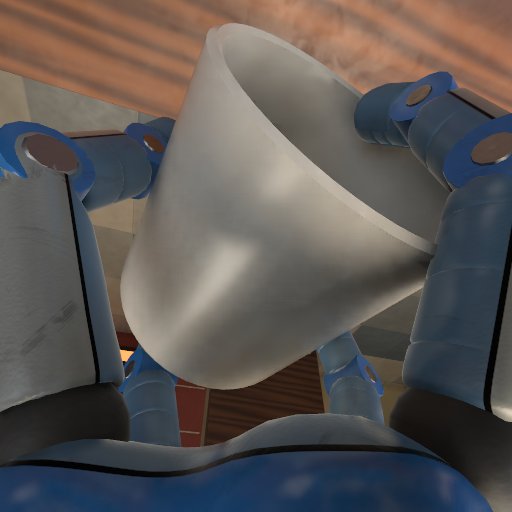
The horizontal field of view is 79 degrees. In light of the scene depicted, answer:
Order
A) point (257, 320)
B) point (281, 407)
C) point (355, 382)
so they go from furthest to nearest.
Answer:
point (281, 407)
point (355, 382)
point (257, 320)

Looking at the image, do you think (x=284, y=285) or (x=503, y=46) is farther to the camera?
(x=503, y=46)

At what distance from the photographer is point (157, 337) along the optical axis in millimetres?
98

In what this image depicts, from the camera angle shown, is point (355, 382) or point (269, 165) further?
point (355, 382)

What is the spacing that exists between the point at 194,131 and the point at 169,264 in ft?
0.110

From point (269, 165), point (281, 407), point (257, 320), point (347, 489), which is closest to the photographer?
point (347, 489)

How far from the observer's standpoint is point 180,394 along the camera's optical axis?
7.448 ft

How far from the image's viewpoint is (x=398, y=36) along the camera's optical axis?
0.408 m

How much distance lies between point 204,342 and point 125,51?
477 millimetres

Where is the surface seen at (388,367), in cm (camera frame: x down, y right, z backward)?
(102.3, 121.5, -286.6)

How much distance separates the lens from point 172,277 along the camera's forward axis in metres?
0.081

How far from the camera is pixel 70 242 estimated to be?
0.177ft

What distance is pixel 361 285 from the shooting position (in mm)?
63

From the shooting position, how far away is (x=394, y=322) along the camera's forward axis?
233.5 cm

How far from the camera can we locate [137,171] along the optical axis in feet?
0.270

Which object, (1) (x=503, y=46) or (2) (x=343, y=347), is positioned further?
(1) (x=503, y=46)

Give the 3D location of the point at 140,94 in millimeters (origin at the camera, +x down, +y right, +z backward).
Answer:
(-238, -170, -460)

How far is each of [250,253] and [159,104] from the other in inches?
19.22

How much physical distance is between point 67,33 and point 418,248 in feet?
1.747

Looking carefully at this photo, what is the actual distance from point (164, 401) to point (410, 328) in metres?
2.635

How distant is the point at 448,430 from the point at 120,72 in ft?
1.751

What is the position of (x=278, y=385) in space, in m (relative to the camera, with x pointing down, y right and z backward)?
(0.587, 0.102, -1.417)

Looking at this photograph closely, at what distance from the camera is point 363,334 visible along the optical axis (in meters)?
2.459
